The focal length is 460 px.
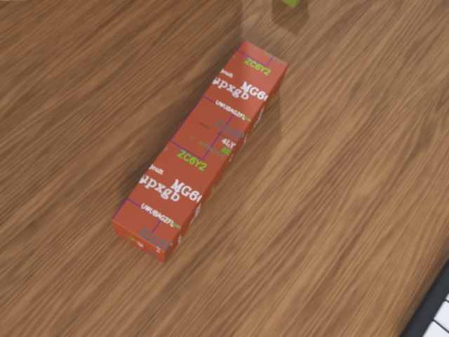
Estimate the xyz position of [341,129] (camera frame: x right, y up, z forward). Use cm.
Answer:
(10.4, 3.5, 41.1)

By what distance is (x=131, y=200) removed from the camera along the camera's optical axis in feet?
1.063

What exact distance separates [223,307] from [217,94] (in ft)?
0.536

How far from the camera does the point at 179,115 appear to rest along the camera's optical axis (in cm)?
39.9

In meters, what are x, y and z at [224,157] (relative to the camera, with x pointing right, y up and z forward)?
(0.000, 0.008, 0.345)

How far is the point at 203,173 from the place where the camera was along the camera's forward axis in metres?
0.338

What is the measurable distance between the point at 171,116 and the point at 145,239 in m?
0.125

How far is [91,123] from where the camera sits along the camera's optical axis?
1.268 ft

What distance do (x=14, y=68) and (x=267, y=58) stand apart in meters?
0.219

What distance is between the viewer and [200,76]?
1.369 ft

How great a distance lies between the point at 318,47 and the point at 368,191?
15.1cm

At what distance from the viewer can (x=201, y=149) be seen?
0.346 meters

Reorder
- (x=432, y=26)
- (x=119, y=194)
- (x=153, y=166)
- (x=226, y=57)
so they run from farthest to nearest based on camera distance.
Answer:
(x=432, y=26), (x=226, y=57), (x=119, y=194), (x=153, y=166)

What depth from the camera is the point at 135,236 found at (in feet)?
1.042

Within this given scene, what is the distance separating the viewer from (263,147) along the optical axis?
395mm

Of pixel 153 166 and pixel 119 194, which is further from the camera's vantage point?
pixel 119 194

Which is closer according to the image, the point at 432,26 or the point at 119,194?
the point at 119,194

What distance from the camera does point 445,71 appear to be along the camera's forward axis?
1.477 feet

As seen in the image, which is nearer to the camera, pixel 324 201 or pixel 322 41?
pixel 324 201

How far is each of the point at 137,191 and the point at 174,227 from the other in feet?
0.123

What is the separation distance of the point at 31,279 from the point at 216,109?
186 millimetres

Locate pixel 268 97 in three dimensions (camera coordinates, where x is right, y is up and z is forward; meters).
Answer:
(0.036, 0.059, 0.379)

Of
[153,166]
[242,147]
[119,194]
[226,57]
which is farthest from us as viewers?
[226,57]
